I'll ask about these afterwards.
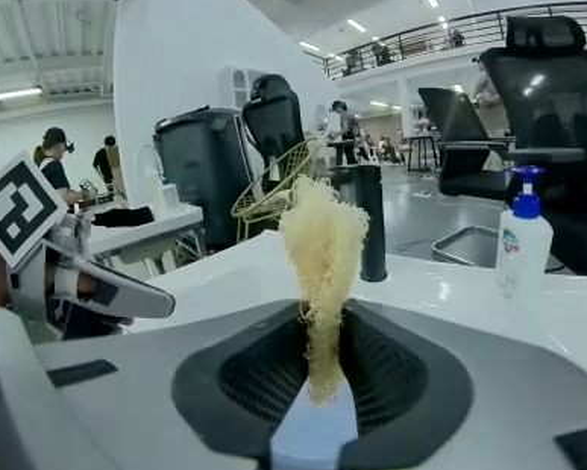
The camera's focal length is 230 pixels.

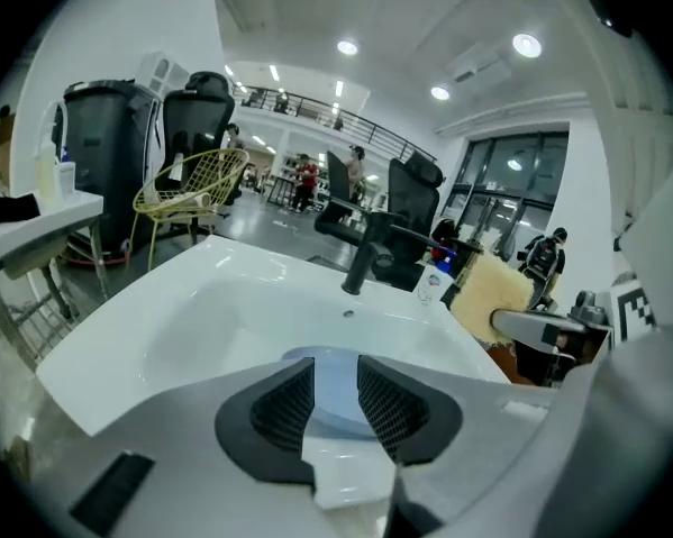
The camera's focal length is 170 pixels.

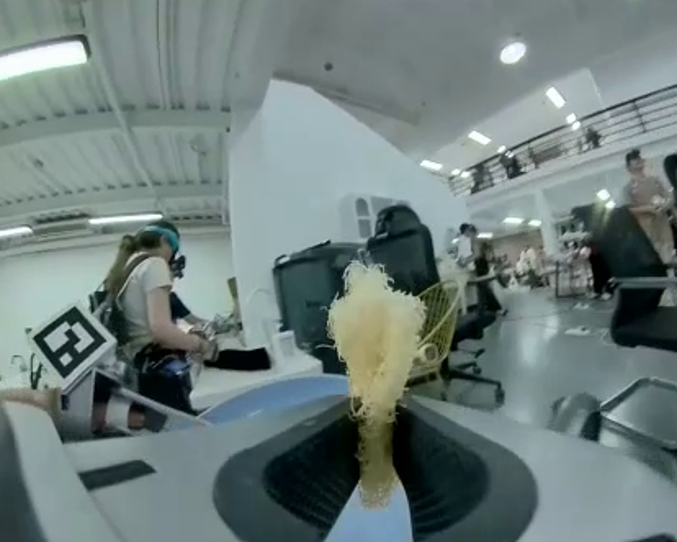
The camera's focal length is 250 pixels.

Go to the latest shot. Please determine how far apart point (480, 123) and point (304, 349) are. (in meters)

approx 6.69 m

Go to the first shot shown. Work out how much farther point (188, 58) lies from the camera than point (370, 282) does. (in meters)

1.72 m.

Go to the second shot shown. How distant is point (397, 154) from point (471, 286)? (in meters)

~6.37 m

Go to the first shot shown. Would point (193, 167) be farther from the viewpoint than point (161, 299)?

Yes

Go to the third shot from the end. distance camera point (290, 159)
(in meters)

1.25 m, roughly.

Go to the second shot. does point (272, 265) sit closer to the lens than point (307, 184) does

Yes

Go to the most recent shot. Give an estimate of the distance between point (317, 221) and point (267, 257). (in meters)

1.15 m

